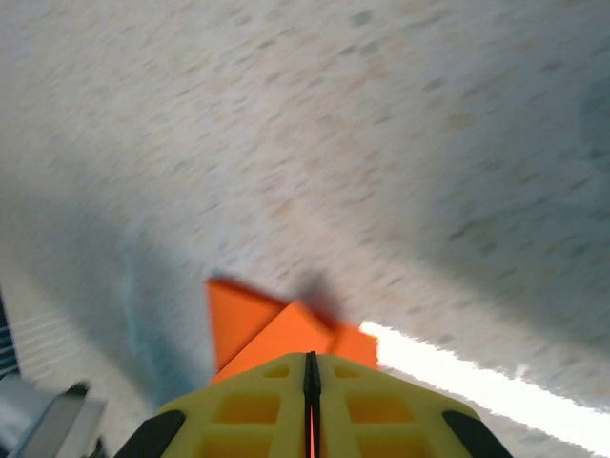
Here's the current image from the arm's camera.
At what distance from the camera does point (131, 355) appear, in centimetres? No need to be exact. Maybe 27 centimetres.
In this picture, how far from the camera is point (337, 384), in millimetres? Point (337, 384) sits about 72 millimetres away.
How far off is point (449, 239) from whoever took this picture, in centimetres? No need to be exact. It's 10 centimetres away.
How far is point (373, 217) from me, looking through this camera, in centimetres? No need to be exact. Its depth is about 12 centimetres.
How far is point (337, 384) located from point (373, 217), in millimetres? Roughly 59 millimetres.
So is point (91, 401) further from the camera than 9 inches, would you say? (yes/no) No.
